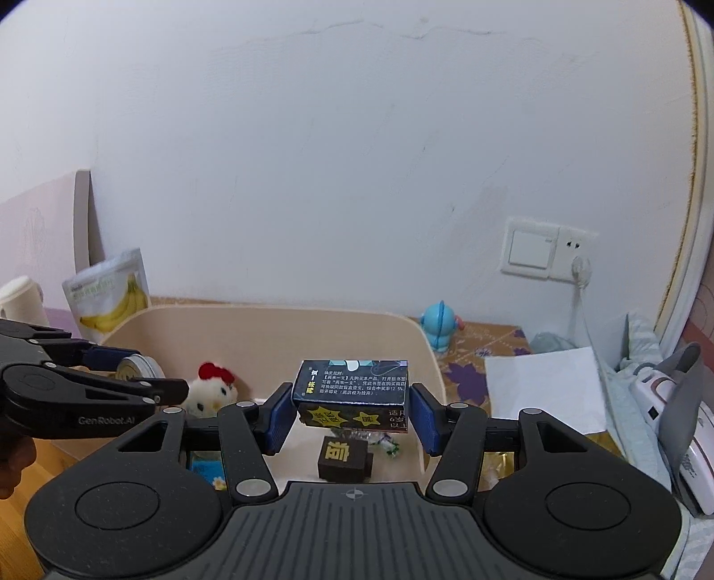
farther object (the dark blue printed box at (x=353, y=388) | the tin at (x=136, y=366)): The tin.
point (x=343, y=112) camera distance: 40.2 cm.
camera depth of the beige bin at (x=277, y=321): 30.9 cm.
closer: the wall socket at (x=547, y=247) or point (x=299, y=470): Point (x=299, y=470).
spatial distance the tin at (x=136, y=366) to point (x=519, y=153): 50.9 cm.
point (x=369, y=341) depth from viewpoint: 30.9 cm.
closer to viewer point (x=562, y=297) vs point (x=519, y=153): Point (x=519, y=153).
